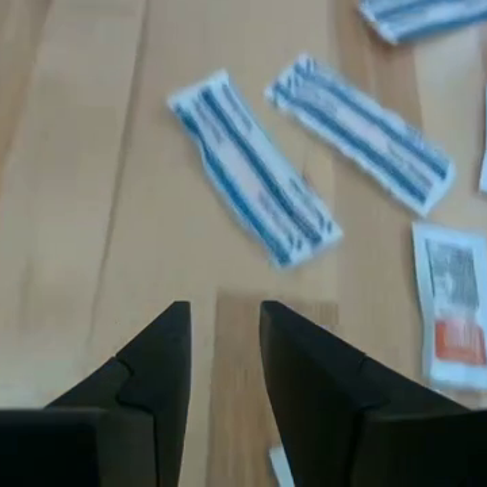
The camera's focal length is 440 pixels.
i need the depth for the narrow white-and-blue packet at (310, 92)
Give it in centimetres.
20.2 centimetres
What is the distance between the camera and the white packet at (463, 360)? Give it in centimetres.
16.4 centimetres
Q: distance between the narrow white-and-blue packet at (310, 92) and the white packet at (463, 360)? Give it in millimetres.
130 millimetres
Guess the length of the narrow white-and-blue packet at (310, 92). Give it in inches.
3.6 inches
